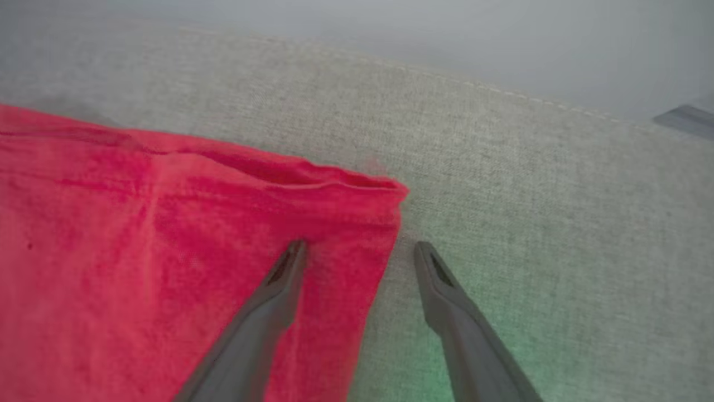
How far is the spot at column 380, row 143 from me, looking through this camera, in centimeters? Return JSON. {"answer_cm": 12.8}
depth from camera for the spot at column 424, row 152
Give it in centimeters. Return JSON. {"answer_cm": 12.7}
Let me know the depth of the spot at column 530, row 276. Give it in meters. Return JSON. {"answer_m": 0.113}
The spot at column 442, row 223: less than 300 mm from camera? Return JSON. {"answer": true}
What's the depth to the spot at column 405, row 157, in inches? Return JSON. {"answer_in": 5.0}
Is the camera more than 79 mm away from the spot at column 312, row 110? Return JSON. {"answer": true}
